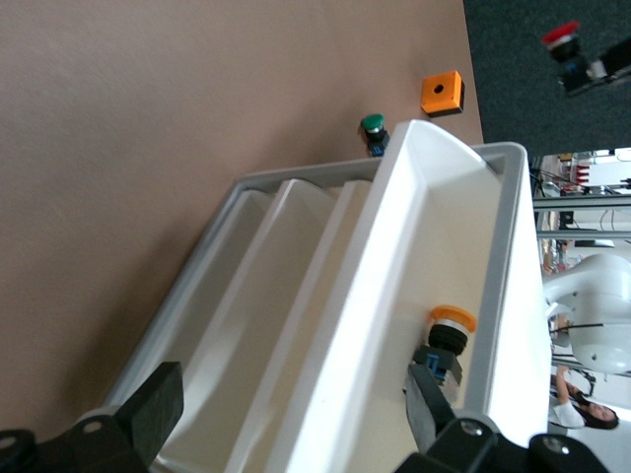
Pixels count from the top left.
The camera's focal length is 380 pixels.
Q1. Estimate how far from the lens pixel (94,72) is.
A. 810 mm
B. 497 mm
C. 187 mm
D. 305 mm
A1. D. 305 mm

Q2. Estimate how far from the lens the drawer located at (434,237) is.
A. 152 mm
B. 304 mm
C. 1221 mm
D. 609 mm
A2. B. 304 mm

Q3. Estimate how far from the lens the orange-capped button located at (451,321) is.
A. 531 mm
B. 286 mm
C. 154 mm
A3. B. 286 mm

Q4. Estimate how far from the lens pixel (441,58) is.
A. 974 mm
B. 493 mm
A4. A. 974 mm

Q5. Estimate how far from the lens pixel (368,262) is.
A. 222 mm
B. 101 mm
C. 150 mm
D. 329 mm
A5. A. 222 mm

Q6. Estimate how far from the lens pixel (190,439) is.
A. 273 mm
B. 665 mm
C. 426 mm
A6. A. 273 mm

